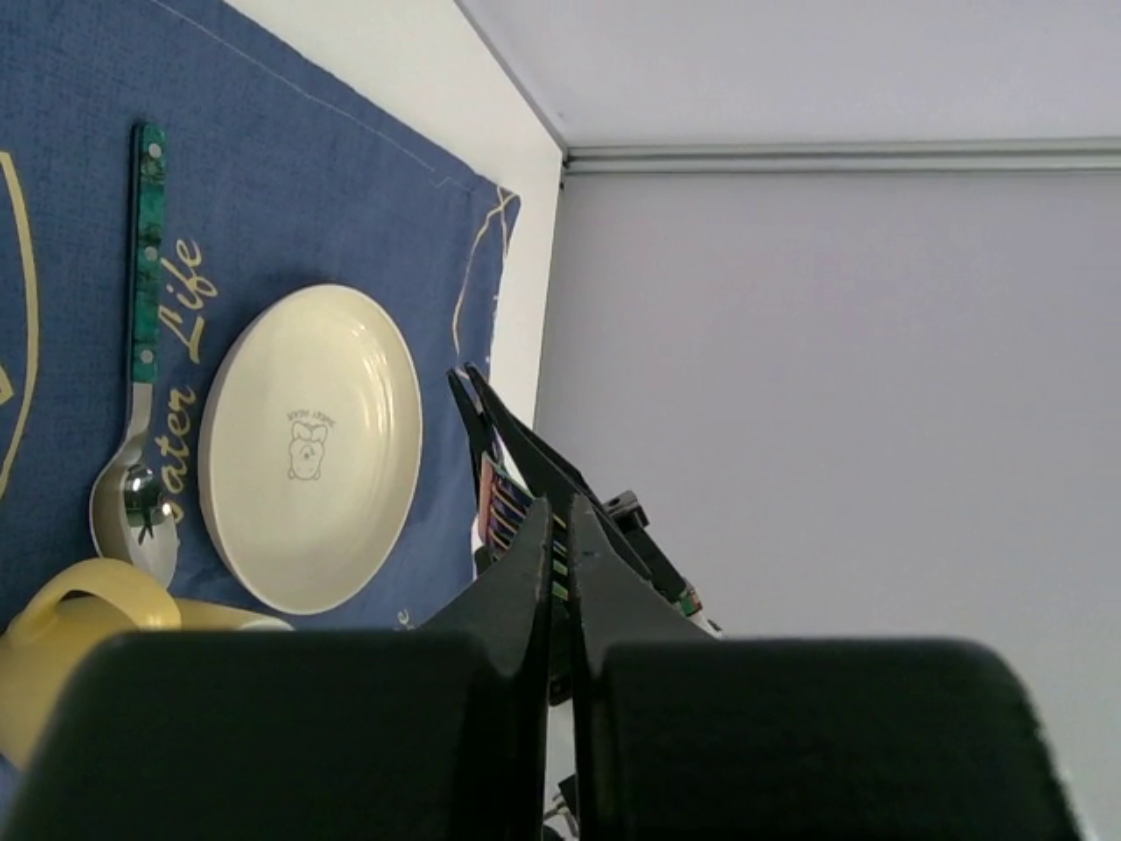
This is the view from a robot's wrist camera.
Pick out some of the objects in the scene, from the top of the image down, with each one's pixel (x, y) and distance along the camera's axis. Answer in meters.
blue cloth placemat: [282, 179], 0.382 m
cream oval plate: [310, 431], 0.427 m
spoon with green handle: [130, 514], 0.299 m
yellow mug: [91, 601], 0.260 m

